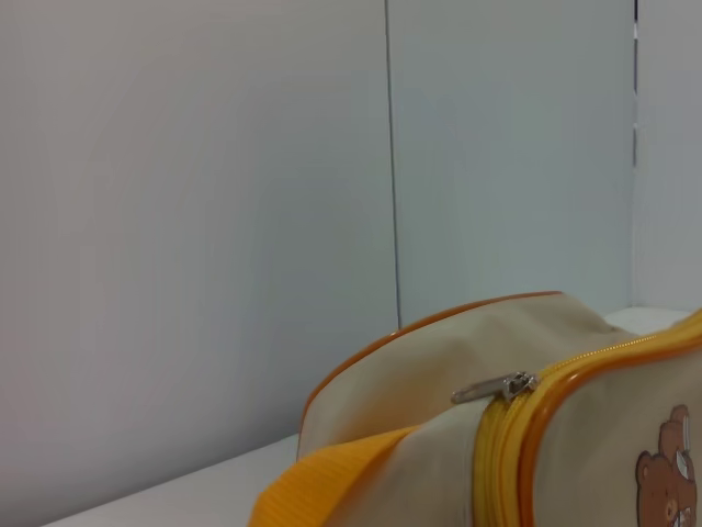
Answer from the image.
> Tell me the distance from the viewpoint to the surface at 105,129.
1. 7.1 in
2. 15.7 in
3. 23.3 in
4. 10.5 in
2
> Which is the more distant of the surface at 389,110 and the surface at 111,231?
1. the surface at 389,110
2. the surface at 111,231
1
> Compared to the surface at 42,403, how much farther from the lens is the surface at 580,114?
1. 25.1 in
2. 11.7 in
2
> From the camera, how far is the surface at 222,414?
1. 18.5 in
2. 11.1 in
1
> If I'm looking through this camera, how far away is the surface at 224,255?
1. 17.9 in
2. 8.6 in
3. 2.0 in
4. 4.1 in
1
